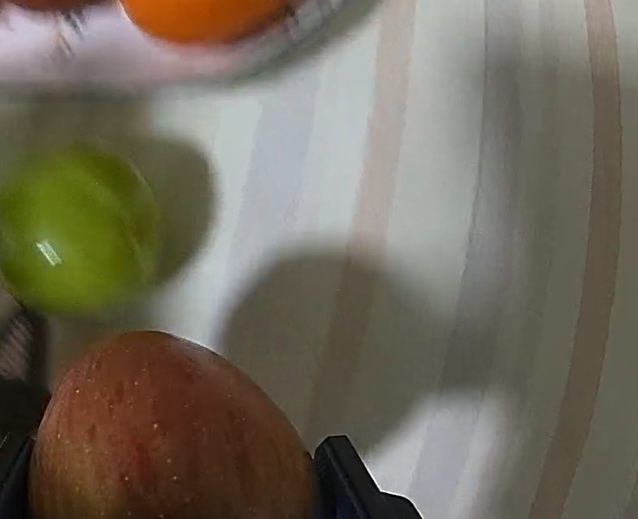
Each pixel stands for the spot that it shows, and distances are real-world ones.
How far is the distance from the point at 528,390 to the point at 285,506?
0.348ft

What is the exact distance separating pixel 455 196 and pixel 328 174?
0.043 meters

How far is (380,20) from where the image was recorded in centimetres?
18.7

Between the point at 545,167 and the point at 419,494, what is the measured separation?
0.377ft

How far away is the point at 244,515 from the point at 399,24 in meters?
0.172

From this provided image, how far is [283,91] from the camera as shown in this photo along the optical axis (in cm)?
18.6

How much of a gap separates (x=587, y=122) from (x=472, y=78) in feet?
0.148

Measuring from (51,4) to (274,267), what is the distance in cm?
13.2

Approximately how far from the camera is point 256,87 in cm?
18.7

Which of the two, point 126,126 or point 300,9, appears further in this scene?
point 126,126

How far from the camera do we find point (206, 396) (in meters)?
0.091

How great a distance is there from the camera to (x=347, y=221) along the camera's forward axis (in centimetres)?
17.6

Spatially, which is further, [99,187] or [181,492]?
[99,187]

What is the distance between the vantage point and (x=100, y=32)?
0.620 ft

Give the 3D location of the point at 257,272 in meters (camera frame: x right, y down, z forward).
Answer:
(-0.020, 0.004, 0.176)

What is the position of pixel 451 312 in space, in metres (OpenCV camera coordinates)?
(0.043, 0.016, 0.169)

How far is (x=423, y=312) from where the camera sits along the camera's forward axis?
0.170m

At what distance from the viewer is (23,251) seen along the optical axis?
0.136 m

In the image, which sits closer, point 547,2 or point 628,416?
point 628,416

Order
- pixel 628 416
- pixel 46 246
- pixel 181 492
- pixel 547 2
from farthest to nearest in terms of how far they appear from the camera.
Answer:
1. pixel 547 2
2. pixel 628 416
3. pixel 46 246
4. pixel 181 492

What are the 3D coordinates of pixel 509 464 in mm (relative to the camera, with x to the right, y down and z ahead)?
(66, 63, 160)

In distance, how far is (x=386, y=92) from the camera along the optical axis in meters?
0.182

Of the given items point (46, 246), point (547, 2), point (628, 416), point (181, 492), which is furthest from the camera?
point (547, 2)
